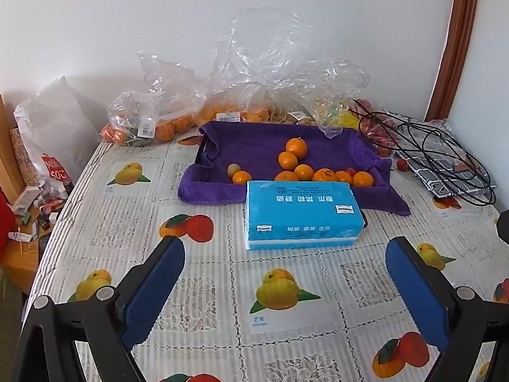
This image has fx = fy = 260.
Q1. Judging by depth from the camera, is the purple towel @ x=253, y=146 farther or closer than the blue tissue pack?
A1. Farther.

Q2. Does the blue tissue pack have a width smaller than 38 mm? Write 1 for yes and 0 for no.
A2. 0

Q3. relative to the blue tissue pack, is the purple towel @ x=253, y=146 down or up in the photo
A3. Up.

